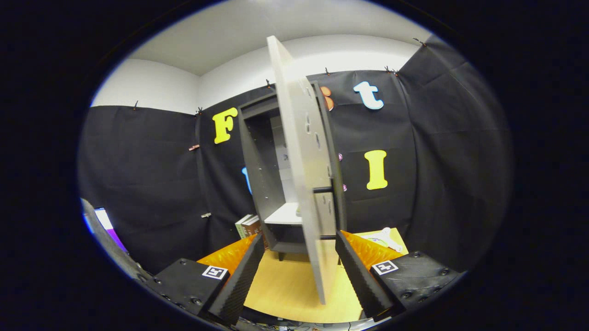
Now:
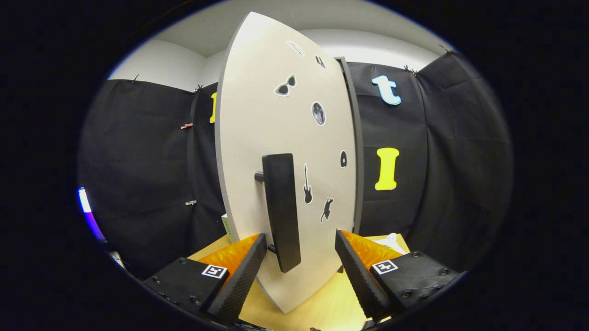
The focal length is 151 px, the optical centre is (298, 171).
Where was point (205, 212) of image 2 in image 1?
[219, 222]
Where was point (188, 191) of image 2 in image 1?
[203, 205]
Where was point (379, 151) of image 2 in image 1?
[366, 155]
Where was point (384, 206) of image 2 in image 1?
[377, 203]
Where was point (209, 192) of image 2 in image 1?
[222, 204]
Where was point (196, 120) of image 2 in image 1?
[202, 141]
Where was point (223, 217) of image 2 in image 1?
[237, 224]
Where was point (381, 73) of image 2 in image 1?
[362, 79]
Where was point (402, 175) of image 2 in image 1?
[393, 173]
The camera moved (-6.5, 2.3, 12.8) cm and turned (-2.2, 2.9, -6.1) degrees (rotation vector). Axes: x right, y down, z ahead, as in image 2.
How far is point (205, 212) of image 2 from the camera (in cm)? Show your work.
Same point in image 1: (219, 222)
Lens distortion: too large to triangulate
Estimated depth ≈ 91.8 cm
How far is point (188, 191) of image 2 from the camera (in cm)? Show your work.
Same point in image 1: (203, 205)
Lens distortion: too large to triangulate
Estimated depth ≈ 85.7 cm
